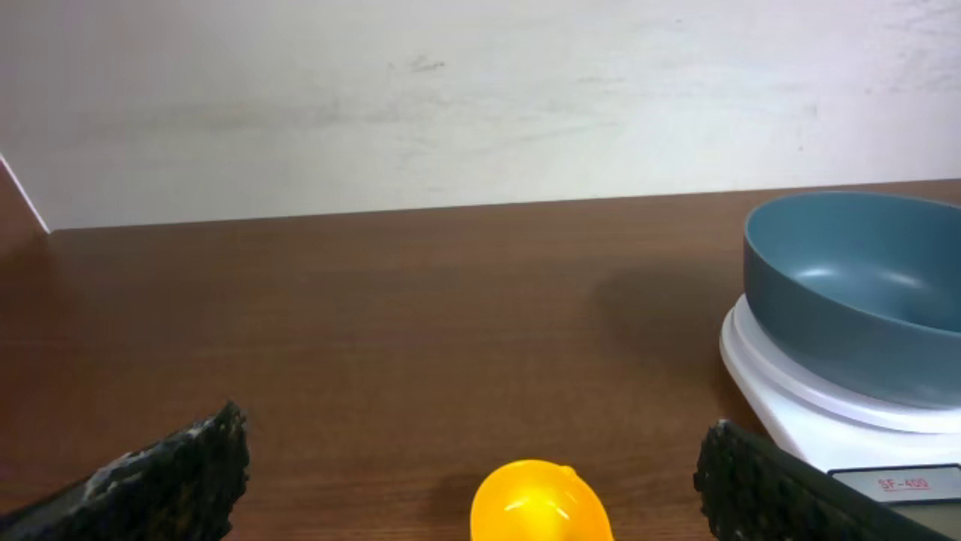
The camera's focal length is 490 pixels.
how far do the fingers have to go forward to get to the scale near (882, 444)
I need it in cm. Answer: ~12.2 cm
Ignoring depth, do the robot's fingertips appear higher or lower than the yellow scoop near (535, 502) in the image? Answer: higher
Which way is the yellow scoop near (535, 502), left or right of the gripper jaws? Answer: right
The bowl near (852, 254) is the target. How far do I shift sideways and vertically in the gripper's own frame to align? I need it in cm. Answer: 26.9 cm to the right, 7.1 cm down
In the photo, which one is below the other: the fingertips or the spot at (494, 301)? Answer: the fingertips
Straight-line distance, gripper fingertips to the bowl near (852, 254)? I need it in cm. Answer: ~37.4 cm
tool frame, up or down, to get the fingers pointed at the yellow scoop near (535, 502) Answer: down
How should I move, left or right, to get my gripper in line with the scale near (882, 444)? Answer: right
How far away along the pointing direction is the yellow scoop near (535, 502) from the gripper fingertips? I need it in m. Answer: ~0.097 m
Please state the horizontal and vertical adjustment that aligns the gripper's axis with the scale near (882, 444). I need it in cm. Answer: 21.6 cm to the right, 12.5 cm down
